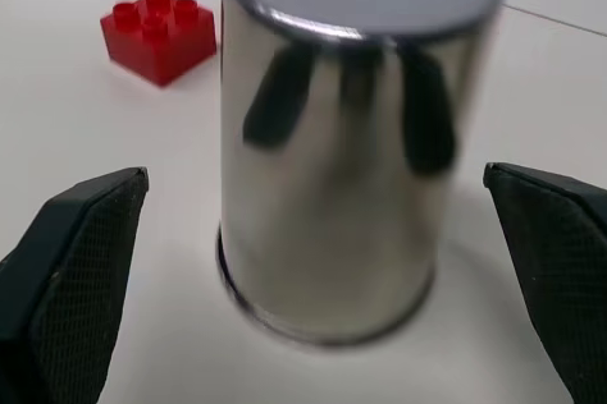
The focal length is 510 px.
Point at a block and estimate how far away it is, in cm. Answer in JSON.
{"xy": [159, 35], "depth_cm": 19.3}
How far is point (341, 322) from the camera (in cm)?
11.8
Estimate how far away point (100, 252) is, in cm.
7.5
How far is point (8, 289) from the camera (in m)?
0.060
